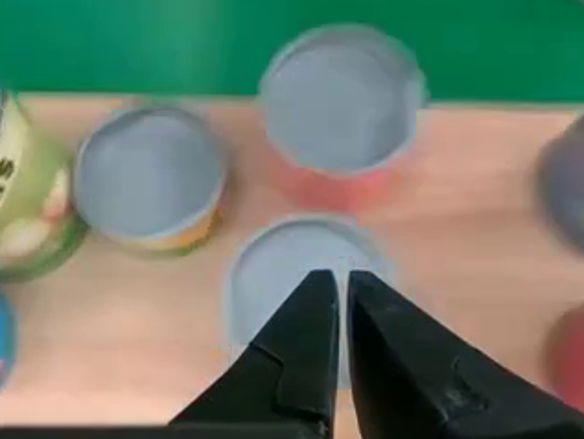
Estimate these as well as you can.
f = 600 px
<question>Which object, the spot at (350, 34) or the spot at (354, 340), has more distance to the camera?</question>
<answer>the spot at (350, 34)</answer>
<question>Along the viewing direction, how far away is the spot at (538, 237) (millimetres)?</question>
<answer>279 mm</answer>
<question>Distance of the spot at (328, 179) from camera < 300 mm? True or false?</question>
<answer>true</answer>
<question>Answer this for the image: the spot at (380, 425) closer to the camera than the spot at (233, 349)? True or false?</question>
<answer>true</answer>
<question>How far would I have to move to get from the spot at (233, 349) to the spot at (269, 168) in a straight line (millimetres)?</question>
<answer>103 mm</answer>
